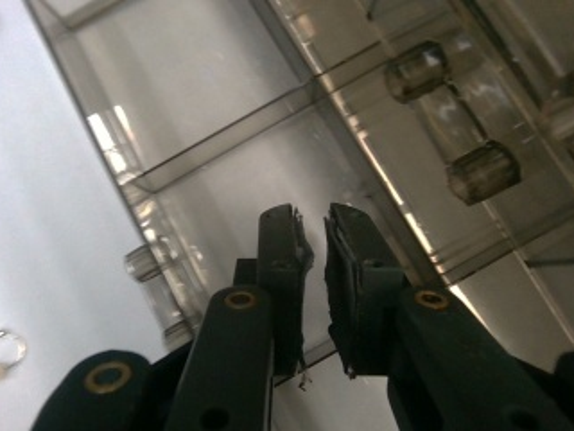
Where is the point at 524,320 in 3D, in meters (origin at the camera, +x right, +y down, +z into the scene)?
(0.076, 0.034, 0.127)

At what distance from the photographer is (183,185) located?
0.443ft

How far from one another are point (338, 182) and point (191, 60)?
70 mm

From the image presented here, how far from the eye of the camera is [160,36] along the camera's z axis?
0.143 m

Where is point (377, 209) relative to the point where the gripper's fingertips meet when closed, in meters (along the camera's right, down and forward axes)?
(0.025, -0.009, 0.020)

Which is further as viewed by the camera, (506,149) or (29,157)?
(29,157)

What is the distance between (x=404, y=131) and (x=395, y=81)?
0.055m

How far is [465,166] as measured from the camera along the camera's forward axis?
0.080 m

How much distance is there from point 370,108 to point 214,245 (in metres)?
0.072

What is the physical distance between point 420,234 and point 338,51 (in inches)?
2.81

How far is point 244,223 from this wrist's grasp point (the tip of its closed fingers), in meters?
0.029

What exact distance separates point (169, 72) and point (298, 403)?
0.123 metres

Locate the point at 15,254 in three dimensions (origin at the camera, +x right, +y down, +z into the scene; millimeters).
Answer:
(-95, 13, 133)

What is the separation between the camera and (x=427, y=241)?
13.1cm

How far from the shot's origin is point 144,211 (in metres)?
0.134

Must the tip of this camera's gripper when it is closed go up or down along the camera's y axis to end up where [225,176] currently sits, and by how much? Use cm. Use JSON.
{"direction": "up", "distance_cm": 2.0}

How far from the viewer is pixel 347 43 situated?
0.141m

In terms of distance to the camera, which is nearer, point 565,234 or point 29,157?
point 565,234

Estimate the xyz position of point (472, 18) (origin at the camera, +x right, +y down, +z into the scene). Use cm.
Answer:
(3.3, -3.5, 7.0)

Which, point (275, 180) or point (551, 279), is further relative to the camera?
point (275, 180)

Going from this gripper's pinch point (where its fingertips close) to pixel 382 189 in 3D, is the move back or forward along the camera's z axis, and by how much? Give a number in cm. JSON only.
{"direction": "forward", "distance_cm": 2.1}

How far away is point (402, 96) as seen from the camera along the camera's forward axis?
84mm

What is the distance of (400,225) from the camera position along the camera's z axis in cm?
13.2

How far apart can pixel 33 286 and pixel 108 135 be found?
0.058 m

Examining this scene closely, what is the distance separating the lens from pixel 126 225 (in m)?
0.134
